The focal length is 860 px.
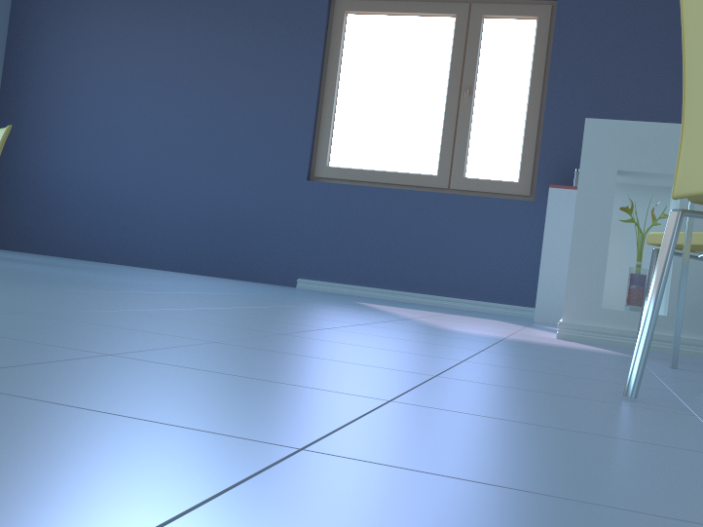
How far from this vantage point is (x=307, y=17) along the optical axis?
226 inches

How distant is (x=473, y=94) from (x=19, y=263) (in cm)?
297

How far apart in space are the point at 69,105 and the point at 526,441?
5893 mm

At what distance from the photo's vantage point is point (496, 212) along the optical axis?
17.7 ft

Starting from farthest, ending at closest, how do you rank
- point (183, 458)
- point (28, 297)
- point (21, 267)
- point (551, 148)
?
point (551, 148) → point (21, 267) → point (28, 297) → point (183, 458)

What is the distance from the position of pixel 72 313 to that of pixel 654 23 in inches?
176

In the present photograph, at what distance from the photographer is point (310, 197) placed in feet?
18.7

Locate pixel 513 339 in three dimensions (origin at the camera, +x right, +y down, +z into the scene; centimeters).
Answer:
(51, 24, 273)

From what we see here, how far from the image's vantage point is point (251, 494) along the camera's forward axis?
0.56 metres

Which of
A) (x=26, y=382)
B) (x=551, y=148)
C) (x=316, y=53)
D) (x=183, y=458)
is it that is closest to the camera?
(x=183, y=458)

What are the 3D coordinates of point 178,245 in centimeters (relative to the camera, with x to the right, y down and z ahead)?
(-119, -12, 592)

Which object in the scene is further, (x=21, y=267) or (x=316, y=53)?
(x=316, y=53)

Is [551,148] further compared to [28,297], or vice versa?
[551,148]

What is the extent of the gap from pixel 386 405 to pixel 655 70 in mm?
4717

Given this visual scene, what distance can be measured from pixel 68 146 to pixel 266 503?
6.06m

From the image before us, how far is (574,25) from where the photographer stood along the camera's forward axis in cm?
531

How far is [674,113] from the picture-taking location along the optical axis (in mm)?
5153

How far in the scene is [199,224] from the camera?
5.89 metres

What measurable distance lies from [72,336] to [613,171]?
2291 mm

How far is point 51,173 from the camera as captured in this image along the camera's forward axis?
6.20 metres

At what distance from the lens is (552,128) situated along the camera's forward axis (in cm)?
532

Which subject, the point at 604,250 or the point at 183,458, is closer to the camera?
the point at 183,458

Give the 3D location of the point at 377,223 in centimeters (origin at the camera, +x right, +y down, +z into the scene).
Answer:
(17, -26, 557)
